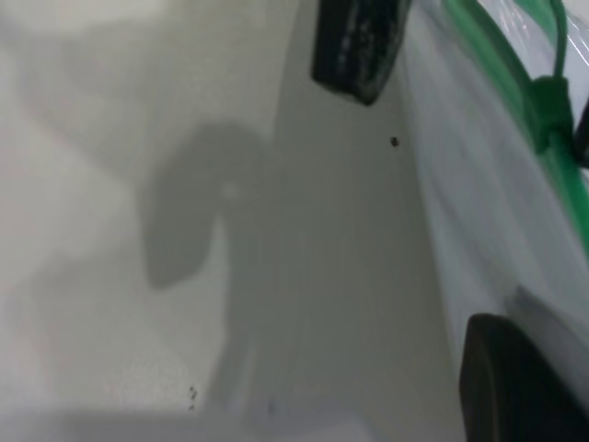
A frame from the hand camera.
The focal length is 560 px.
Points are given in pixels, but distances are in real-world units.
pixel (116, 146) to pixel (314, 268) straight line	95 millimetres
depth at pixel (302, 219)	241 millimetres
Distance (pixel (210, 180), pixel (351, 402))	106 millimetres
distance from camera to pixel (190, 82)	252 millimetres
